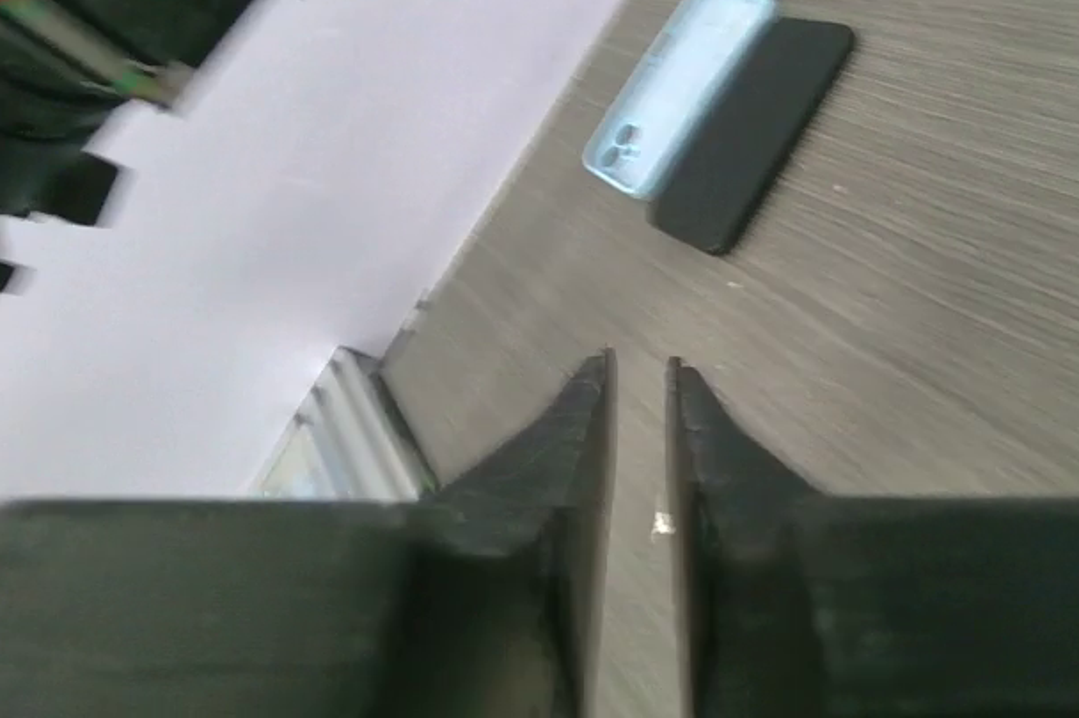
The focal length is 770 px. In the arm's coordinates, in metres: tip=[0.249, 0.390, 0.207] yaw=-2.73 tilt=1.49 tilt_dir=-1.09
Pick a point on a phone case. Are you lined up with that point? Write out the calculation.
Phone case: pixel (733, 158)
Spot straight below the gripper: (994, 570)
Error right in the picture ≈ -0.084 m
Error up in the picture ≈ 0.235 m
Picture right, in the arm's axes = (cos(yaw), sin(yaw)) = (cos(-2.73), sin(-2.73)) = (-0.916, -0.400)
Picture up, in the arm's axes = (-sin(yaw), cos(yaw)) = (0.400, -0.916)
Move = error right · picture right + error up · picture up = -0.084 · (-0.916, -0.400) + 0.235 · (0.400, -0.916) = (0.171, -0.182) m
New position = tip + move = (0.249, 0.390) + (0.171, -0.182) = (0.420, 0.208) m
Distance to move = √(0.171² + (-0.182)²) = 0.250 m
Lined up (within 0.02 m)? 0.250 ≥ 0.02, so no
